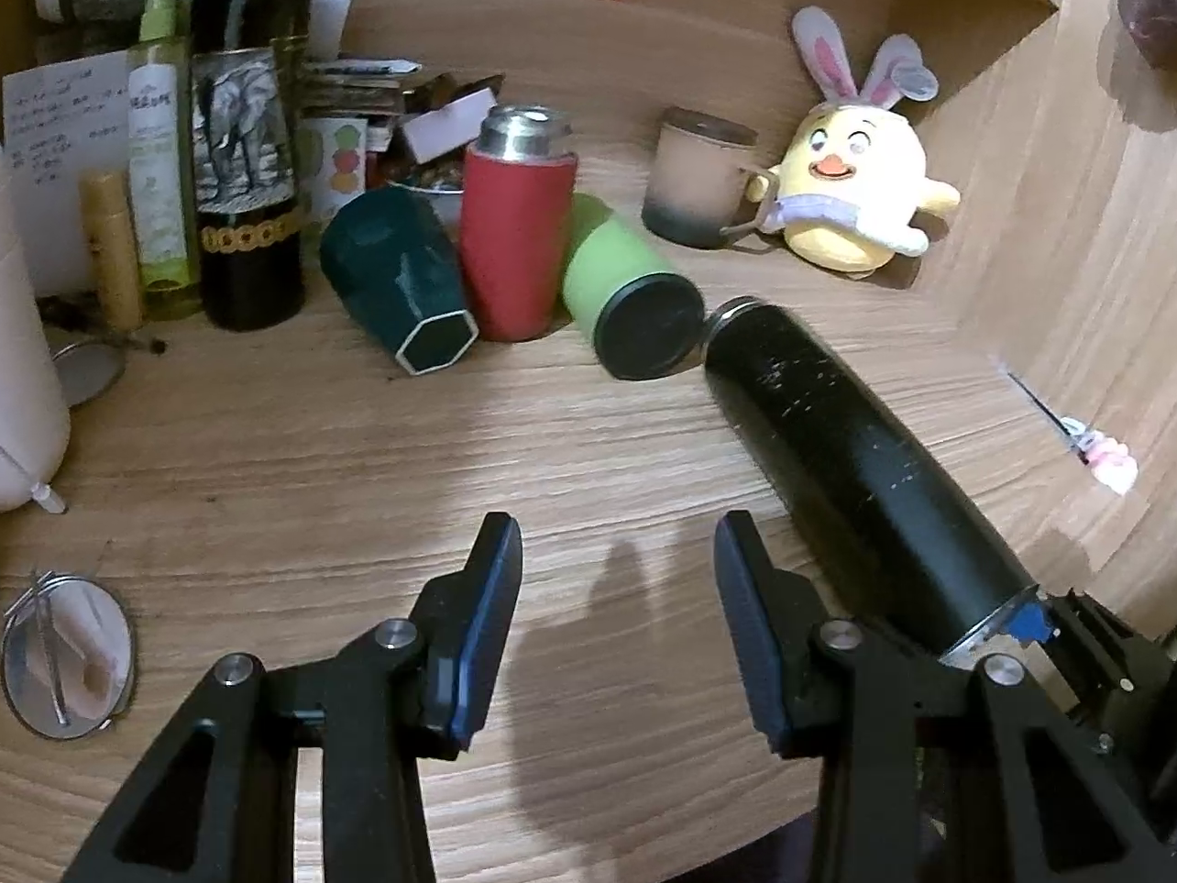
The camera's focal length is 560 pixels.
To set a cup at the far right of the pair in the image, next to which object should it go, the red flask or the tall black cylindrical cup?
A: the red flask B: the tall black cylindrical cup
B
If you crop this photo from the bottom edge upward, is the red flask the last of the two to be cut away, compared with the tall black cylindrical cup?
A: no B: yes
B
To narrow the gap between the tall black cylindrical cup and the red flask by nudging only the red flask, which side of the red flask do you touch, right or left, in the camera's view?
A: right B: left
B
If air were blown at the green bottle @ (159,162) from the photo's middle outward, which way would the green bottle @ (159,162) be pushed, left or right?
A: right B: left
B
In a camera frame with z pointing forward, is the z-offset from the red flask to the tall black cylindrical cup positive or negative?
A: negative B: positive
A
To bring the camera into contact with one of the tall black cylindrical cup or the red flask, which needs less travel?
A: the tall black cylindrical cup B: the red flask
A
